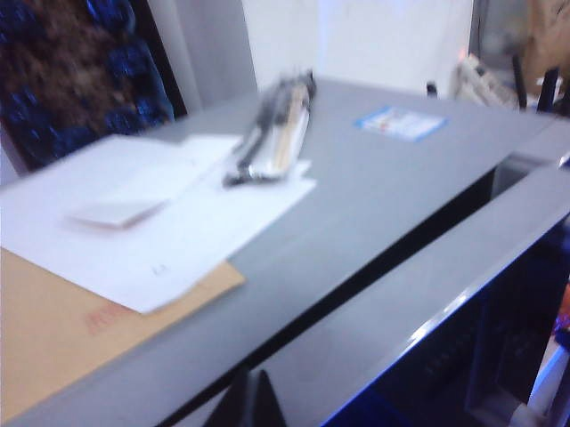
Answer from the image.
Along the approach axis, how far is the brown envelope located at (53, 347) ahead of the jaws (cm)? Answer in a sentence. Ignoring sideways offset, the brown envelope located at (53, 347) is ahead of the fingertips along the tool axis by 5.8cm.
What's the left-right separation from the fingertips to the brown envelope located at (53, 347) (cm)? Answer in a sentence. Relative to the jaws, the side-to-side position of the brown envelope located at (53, 347) is 9.3cm to the left.
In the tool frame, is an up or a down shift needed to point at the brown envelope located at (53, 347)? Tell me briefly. Move the gripper down.
